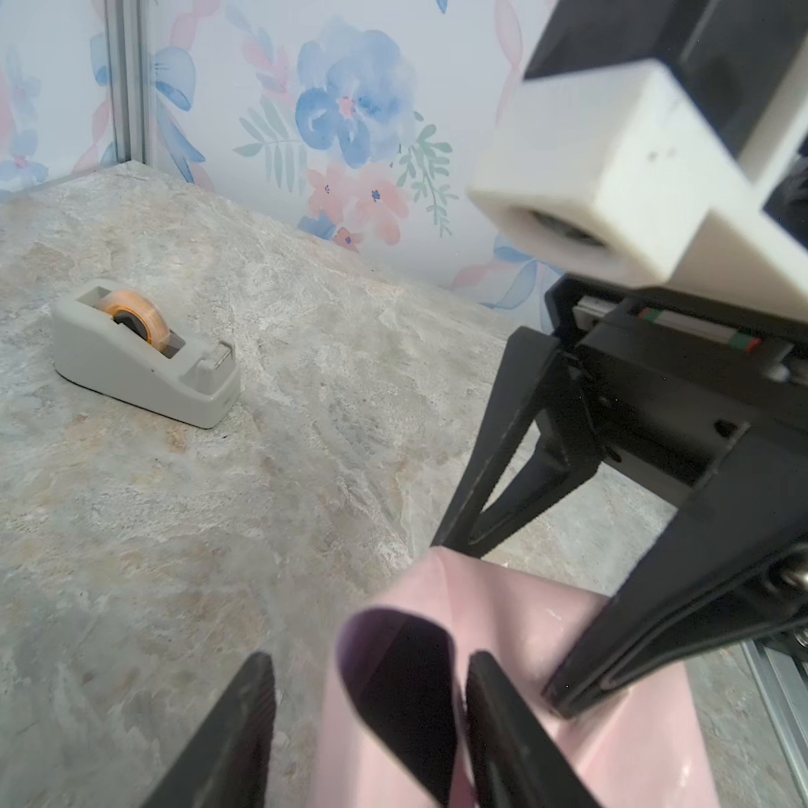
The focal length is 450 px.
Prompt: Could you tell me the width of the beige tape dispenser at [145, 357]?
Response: 6.3 centimetres

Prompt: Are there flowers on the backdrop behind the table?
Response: Yes, there are.

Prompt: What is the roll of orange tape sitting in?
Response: The roll of tape is in a pale grey dispenser.

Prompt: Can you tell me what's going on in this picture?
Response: Black robotic grippers hold an open pink bag or pouch over a mottled stone-look surface, with a tape dispenser farther back and a floral backdrop behind.

